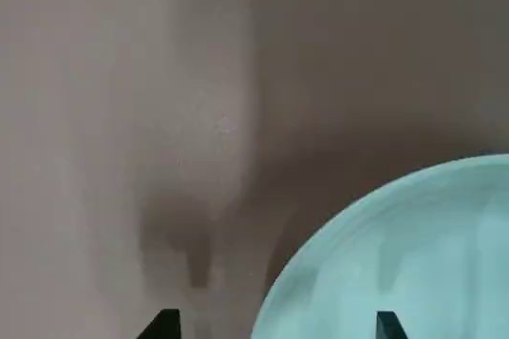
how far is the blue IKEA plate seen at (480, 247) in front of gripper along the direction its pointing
16 millimetres.
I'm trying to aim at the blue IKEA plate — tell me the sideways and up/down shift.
Right 91 millimetres, up 27 millimetres.
